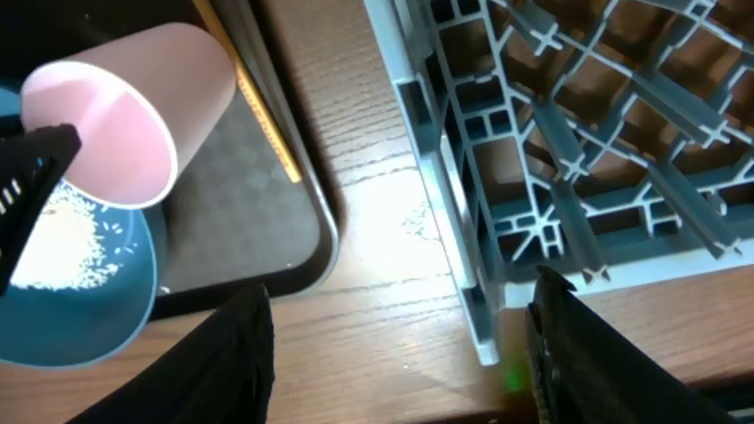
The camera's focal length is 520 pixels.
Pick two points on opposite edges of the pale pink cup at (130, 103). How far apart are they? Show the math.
Physical size ≈ 7.8 cm
Edge pixels: (109, 42), (164, 197)
Apparent size = √((164 - 109)² + (197 - 42)²) = 164 px
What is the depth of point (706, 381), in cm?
35.0
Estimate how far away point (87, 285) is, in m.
0.37
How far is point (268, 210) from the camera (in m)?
0.34
